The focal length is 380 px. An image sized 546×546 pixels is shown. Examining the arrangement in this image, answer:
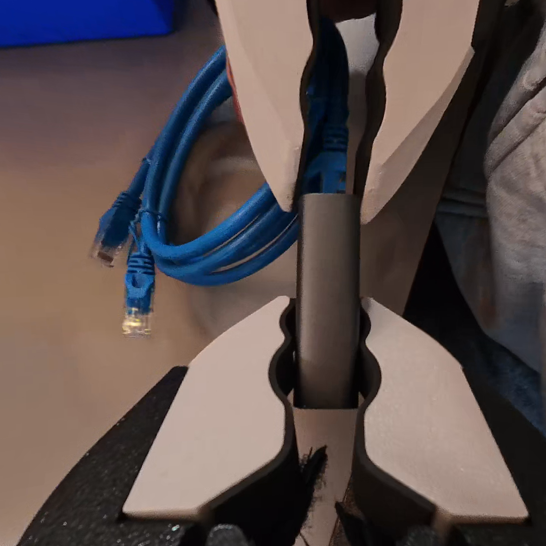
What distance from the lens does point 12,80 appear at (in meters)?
0.277

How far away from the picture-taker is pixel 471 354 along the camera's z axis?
10.59 inches

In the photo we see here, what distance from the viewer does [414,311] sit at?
293 mm

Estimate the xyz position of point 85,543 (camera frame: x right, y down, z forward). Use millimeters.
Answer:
(-28, 42, 57)

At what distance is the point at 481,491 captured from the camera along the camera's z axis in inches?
2.23

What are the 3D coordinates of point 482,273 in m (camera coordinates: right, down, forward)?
(0.131, 0.003, 0.222)

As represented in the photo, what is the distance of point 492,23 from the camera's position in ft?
0.352

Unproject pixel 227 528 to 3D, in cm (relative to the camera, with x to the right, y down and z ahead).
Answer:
(-0.7, 4.1, 5.5)

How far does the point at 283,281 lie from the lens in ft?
0.643

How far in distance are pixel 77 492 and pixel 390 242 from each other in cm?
16.2

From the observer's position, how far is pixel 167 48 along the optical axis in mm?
254

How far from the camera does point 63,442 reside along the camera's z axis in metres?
0.201

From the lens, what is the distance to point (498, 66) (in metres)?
0.207
